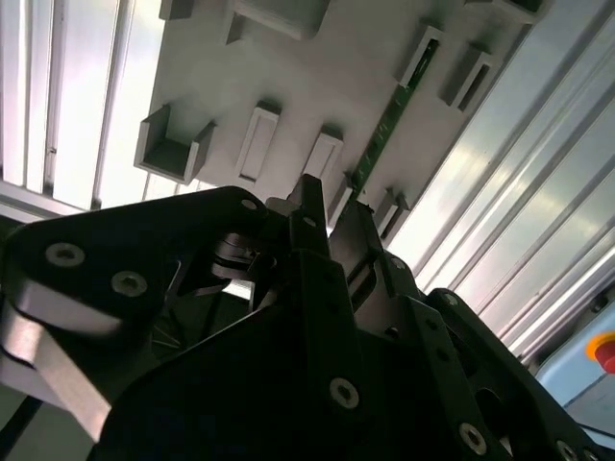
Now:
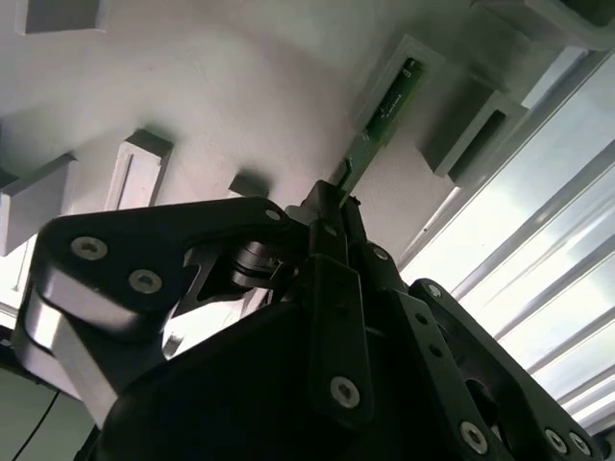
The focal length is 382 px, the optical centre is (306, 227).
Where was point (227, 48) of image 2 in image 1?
[317, 44]
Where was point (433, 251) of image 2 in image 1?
[453, 169]
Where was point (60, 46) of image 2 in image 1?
[215, 53]
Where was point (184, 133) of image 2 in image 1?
[287, 100]
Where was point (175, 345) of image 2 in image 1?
hidden
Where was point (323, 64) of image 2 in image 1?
[376, 48]
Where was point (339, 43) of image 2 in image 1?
[385, 34]
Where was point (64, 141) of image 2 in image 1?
[211, 114]
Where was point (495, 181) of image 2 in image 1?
[490, 114]
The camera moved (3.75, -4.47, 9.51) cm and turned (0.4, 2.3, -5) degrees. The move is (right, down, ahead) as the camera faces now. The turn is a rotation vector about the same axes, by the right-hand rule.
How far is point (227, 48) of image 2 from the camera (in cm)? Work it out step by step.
In image 1: (317, 44)
Lens distortion: small
With the camera's turn undone = (317, 44) rotated by (-0.4, -2.3, 5) degrees = (317, 48)
Parallax in x = 317 − 227 = 90 px
Pixels from centre = 317 − 306 = 11 px
Depth = (focal length × move right − pixels from centre × move ahead) / parallax = (382 × 3.75 − 11 × 9.51) / 90 = (1432.5 − 104.61) / 90 = 1327.89 / 90 = 14.8 cm
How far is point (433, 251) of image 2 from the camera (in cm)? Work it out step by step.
In image 1: (453, 169)
Lens distortion: small
With the camera's turn undone = (453, 169) rotated by (-0.4, -2.3, 5) degrees = (440, 185)
Parallax in y = 185 − 251 = -66 px
Pixels from centre = 185 − 227 = -42 px
Depth = (focal length × move down − pixels from centre × move ahead) / parallax = (382 × (-4.47) − (-42) × 9.51) / (-66) = (-1707.54 − (-399.42)) / (-66) = -1308.12 / (-66) = 19.8 cm
